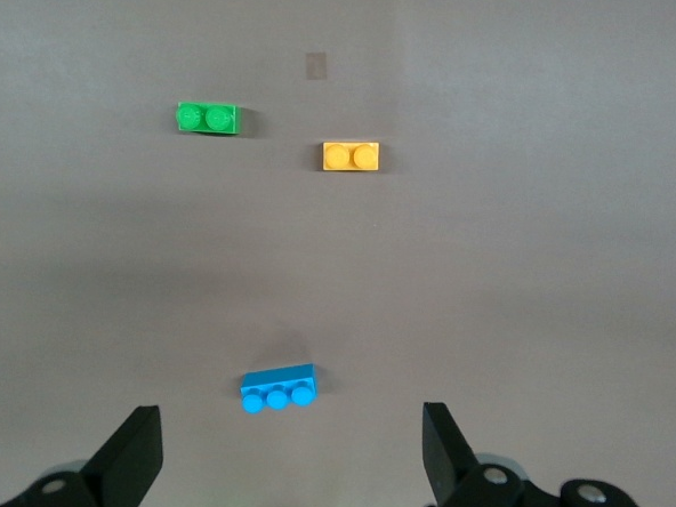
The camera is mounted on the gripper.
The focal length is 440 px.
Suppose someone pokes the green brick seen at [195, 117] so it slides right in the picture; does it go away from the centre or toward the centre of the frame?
toward the centre
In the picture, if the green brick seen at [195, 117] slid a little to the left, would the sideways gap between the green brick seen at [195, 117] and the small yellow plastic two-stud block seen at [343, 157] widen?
yes
